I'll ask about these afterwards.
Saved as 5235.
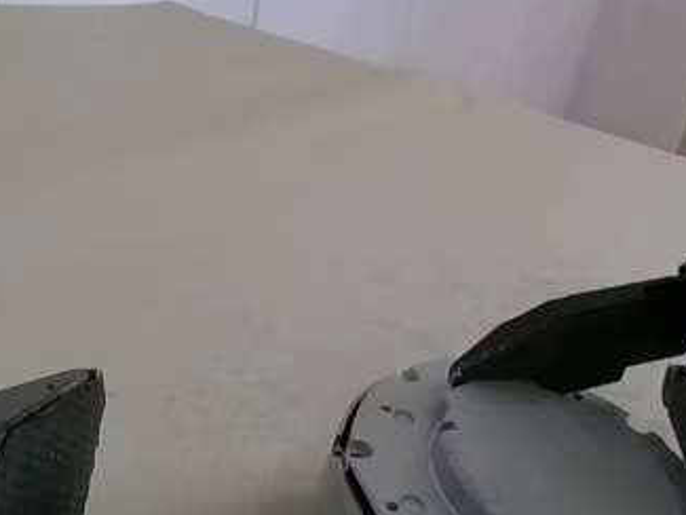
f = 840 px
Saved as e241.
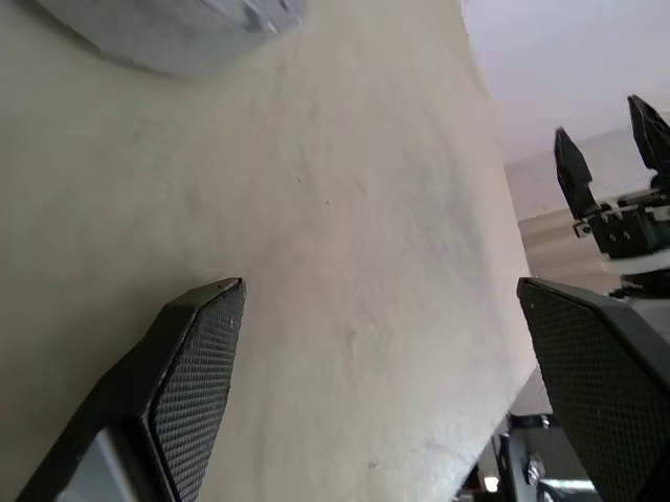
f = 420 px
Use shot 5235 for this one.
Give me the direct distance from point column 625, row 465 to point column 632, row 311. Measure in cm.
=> about 3.8 cm
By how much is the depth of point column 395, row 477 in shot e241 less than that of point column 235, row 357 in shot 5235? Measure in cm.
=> 12.0 cm
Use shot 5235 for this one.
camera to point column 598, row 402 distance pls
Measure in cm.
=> about 21.2 cm
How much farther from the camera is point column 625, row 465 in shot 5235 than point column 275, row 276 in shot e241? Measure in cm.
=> 6.5 cm
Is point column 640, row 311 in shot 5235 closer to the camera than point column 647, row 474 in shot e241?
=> no
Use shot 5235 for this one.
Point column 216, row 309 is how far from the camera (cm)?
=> about 29.9 cm
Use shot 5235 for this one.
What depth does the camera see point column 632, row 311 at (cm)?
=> about 20.7 cm
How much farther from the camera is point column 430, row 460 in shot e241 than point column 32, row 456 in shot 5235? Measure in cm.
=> 10.1 cm
